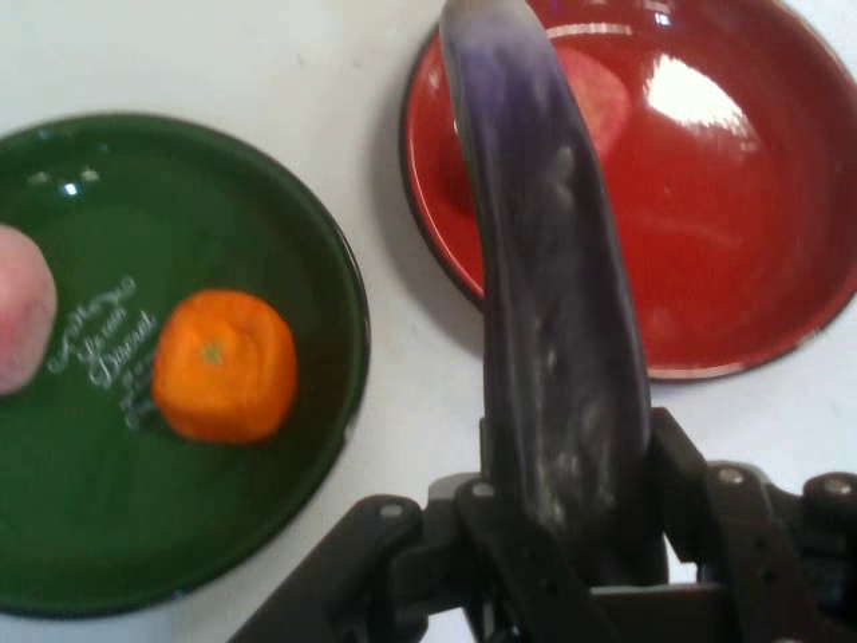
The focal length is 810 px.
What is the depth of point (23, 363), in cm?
33.4
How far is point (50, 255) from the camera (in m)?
0.38
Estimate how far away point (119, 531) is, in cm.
34.5
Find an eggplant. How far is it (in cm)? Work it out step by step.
Location: (567, 382)
Endpoints: (485, 298), (628, 284)
Size in pixels = sqrt((628 - 485)^2 + (298 - 284)^2) = 144 px
Real size: about 3.1 cm
Distance from the camera = focal length * real size / size in pixels = 810 * 3.1 / 144 = 17.4 cm
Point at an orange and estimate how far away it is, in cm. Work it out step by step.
Location: (224, 375)
Endpoints: (220, 441), (231, 291)
Size in pixels = sqrt((231 - 220)^2 + (441 - 291)^2) = 150 px
Real size: about 6.4 cm
Distance from the camera = focal length * real size / size in pixels = 810 * 6.4 / 150 = 34.6 cm
